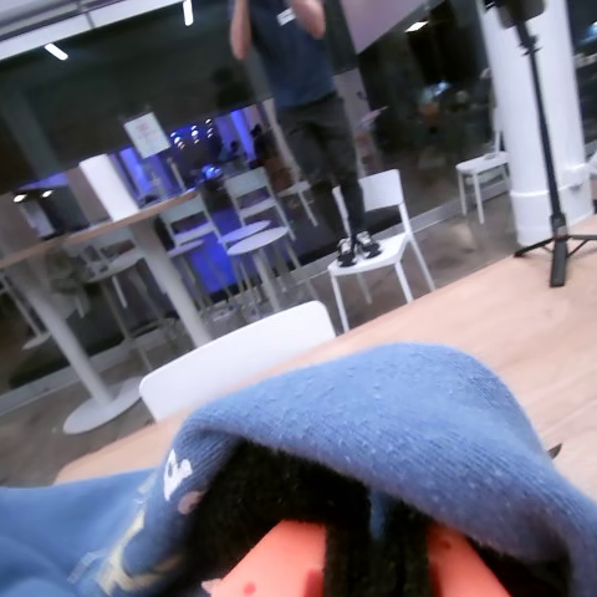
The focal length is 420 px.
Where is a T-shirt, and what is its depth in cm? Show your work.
Location: (295, 59)
Opposite edges: (263, 58), (315, 38)
Size in the image = sqrt((315 - 263)^2 + (58 - 38)^2) = 56 px
Physical size: about 26.7 cm
Distance = focal length * physical size / size in the image = 420 * 26.7 / 56 = 200.2 cm
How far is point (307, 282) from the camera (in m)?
3.735
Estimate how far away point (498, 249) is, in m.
3.243
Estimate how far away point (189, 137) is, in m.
3.321
